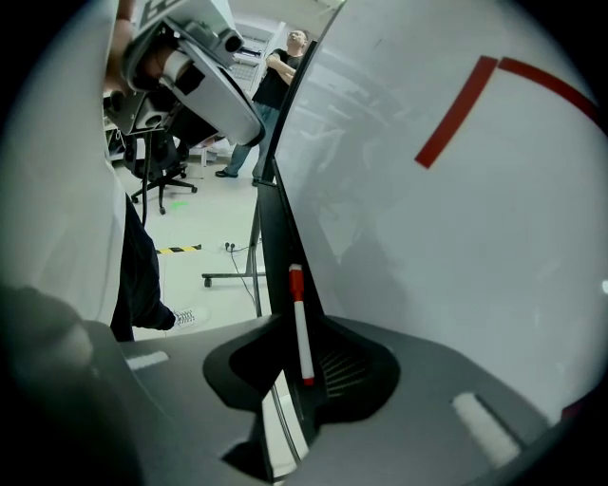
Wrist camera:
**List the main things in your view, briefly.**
Marker, whiteboard, red strips, office chair, people, striped floor tape

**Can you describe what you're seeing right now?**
I see a red and white marker by my gripper next to a whiteboard with red strips on it, and a person standing in the background of a room with office chairs.

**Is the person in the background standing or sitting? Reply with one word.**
Standing

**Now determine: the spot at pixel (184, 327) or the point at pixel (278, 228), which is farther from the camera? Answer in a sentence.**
It would be the spot at pixel (184, 327).

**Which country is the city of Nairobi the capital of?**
Nairobi is the capital of Kenya.

